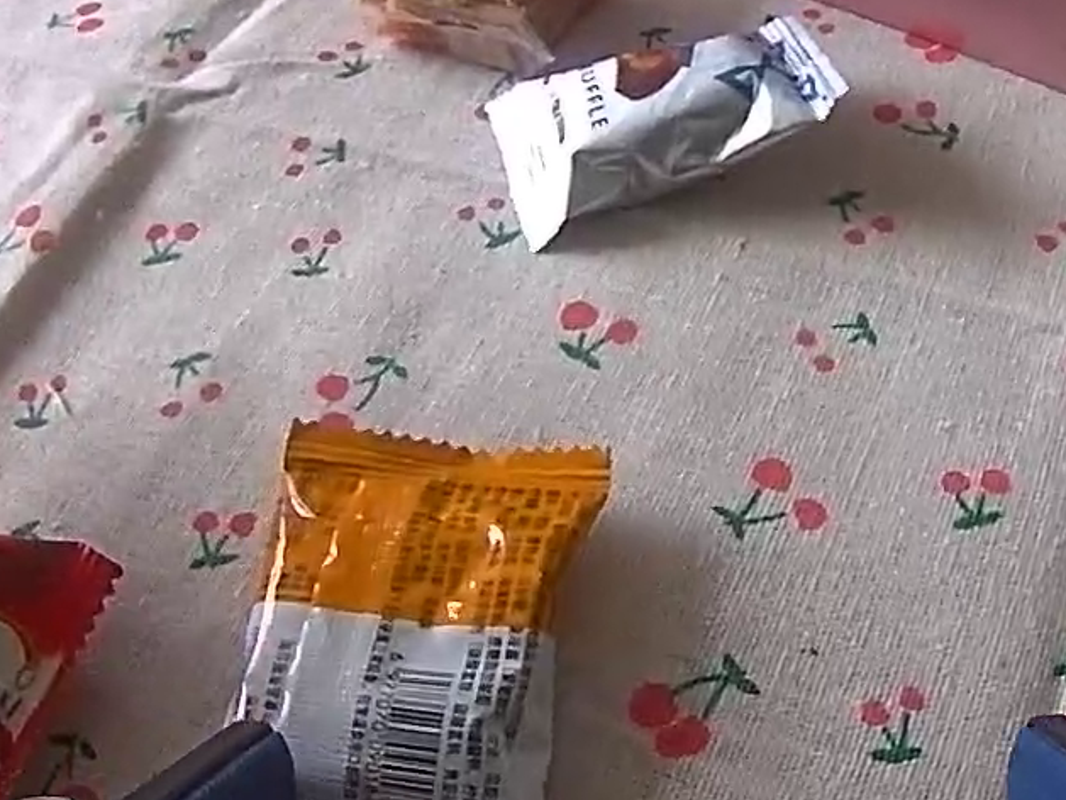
[request] Passing an item from the spot of the silver packet at 649,127 to the spot of the orange-and-white packet at 410,670, which image direction does it move: right or left?
[reply] left
[request] Would pushing the silver packet at 649,127 toward the orange-and-white packet at 410,670 send it rightward in this image?
[reply] no
[request] Sweeping your gaze down the frame from its upper edge, which would you notice first, the silver packet at 649,127 or the orange-and-white packet at 410,670?
[reply] the silver packet
